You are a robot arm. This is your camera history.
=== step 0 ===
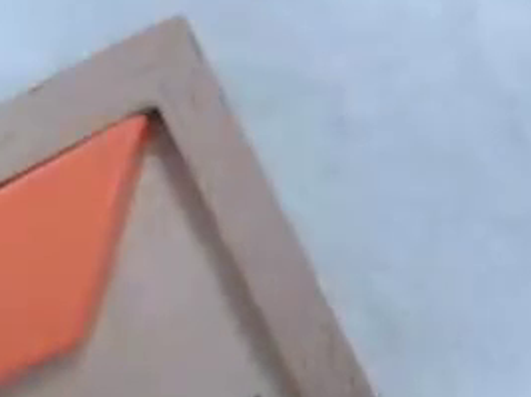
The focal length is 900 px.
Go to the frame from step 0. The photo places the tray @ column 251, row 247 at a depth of 127 millimeters.
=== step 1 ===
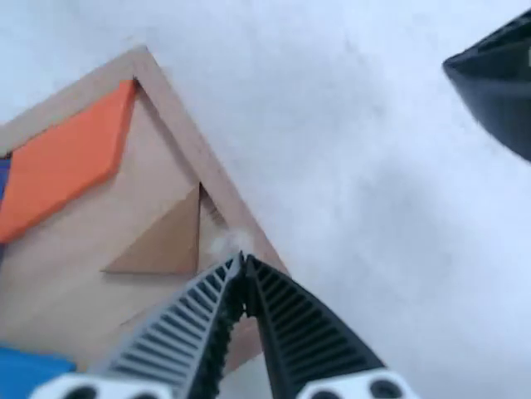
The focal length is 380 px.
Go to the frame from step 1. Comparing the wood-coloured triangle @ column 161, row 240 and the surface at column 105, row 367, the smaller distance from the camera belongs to the surface at column 105, row 367.
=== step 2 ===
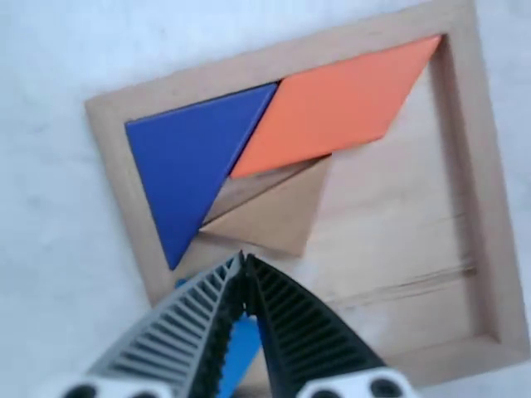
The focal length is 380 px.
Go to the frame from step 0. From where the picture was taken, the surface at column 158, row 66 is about 124 millimeters away.
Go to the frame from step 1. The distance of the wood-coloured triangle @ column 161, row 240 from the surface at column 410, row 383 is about 110 millimeters.
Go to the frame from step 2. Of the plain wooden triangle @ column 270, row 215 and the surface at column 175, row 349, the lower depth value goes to the surface at column 175, row 349.
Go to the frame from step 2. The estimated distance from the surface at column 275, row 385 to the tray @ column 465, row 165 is 90 millimeters.
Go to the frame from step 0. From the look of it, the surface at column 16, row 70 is 125 millimeters from the camera.
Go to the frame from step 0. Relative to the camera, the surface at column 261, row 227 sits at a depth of 127 millimeters.
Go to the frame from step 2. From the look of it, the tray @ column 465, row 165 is 124 millimeters from the camera.
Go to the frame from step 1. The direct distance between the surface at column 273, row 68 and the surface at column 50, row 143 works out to 83 millimeters.
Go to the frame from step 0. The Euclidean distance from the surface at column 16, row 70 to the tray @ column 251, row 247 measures 40 millimeters.
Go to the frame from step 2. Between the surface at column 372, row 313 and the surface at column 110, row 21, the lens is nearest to the surface at column 110, row 21.
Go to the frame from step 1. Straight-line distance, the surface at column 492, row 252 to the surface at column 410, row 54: 82 millimeters.
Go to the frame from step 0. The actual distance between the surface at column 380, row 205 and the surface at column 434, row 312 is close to 18 millimeters.
